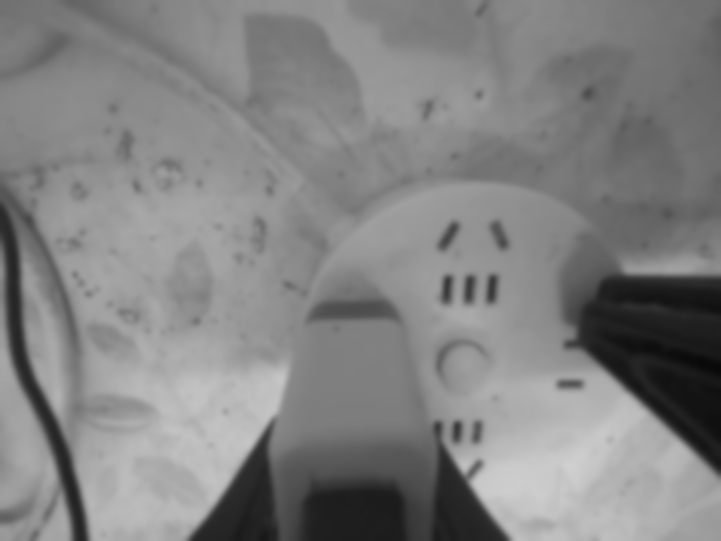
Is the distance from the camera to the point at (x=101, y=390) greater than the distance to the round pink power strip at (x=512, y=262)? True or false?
true

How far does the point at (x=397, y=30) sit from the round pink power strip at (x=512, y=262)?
Measured point to point, the round pink power strip at (x=512, y=262) and the point at (x=397, y=30) are 0.075 m apart.

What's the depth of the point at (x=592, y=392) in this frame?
By my estimate, the point at (x=592, y=392) is 0.098 m from the camera.

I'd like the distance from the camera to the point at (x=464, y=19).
The range from the camera to the point at (x=464, y=19) is 0.093 m.

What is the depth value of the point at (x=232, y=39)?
Seen from the camera, the point at (x=232, y=39) lies at a depth of 0.093 m.

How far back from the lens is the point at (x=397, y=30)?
By my estimate, the point at (x=397, y=30) is 0.093 m from the camera.

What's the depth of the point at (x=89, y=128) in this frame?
From the lens, the point at (x=89, y=128) is about 0.098 m away.

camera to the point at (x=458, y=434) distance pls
The point at (x=458, y=434) appears at a camera distance of 0.101 m.

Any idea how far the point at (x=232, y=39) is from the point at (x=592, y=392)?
Between the point at (x=232, y=39) and the point at (x=592, y=392), the distance is 0.153 m.

